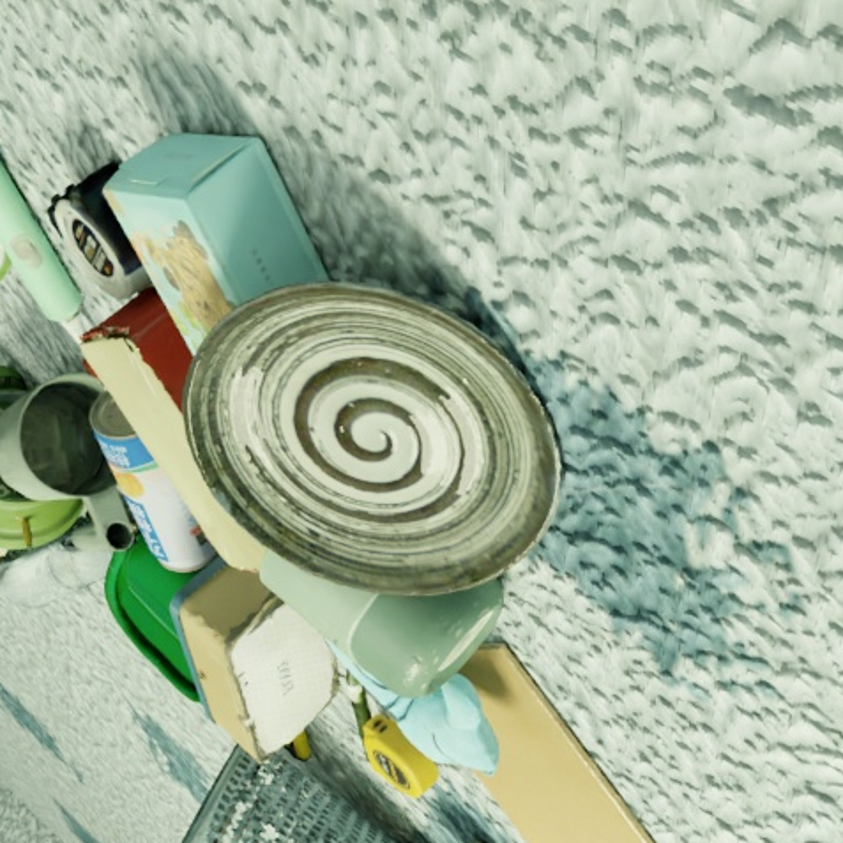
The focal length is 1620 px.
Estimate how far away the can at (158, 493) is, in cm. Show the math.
Edges: (91, 404), (197, 571)
Actual span ≈ 12.9 cm
Span in pixels = sqrt((197 - 91)^2 + (571 - 404)^2) = 198 px
Depth = focal length * actual span / span in pixels = 1620 * 12.9 / 198 = 105.5 cm
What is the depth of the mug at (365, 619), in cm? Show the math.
Edges: (259, 574), (503, 604)
Actual span ≈ 13.0 cm
Span in pixels = sqrt((503 - 259)^2 + (604 - 574)^2) = 246 px
Depth = focal length * actual span / span in pixels = 1620 * 13.0 / 246 = 85.6 cm
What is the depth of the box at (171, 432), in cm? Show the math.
Edges: (95, 328), (261, 566)
Actual span ≈ 16.2 cm
Span in pixels = sqrt((261 - 95)^2 + (566 - 328)^2) = 290 px
Depth = focal length * actual span / span in pixels = 1620 * 16.2 / 290 = 90.5 cm
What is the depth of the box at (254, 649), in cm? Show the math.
Edges: (182, 592), (312, 722)
Actual span ≈ 12.4 cm
Span in pixels = sqrt((312 - 182)^2 + (722 - 592)^2) = 184 px
Depth = focal length * actual span / span in pixels = 1620 * 12.4 / 184 = 109.2 cm
